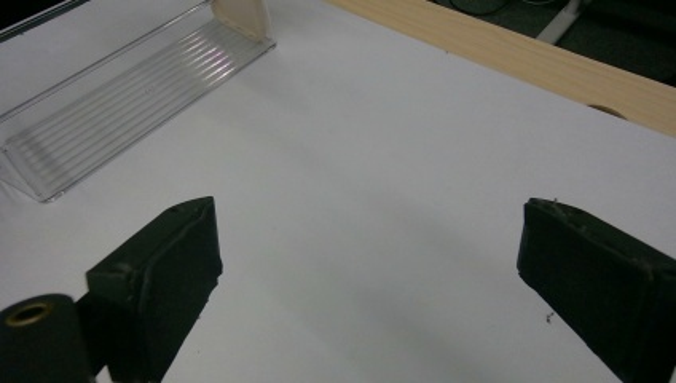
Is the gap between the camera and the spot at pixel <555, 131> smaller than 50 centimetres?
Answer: Yes
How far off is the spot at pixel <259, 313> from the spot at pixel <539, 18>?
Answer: The vector from the spot at pixel <539, 18> to the spot at pixel <259, 313> has a length of 160.9 centimetres.
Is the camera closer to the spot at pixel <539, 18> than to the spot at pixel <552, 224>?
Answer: No
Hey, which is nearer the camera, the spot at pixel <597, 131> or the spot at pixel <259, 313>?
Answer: For the spot at pixel <597, 131> versus the spot at pixel <259, 313>, closer to the camera is the spot at pixel <259, 313>.
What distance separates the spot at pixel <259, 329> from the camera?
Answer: The z-distance from the camera to the spot at pixel <259, 329> is 20.8 centimetres.
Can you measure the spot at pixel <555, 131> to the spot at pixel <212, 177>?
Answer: Measured in 3D, the distance from the spot at pixel <555, 131> to the spot at pixel <212, 177> is 27.2 centimetres.
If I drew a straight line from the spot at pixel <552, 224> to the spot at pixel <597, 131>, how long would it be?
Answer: The distance of the spot at pixel <552, 224> from the spot at pixel <597, 131> is about 25.0 centimetres.
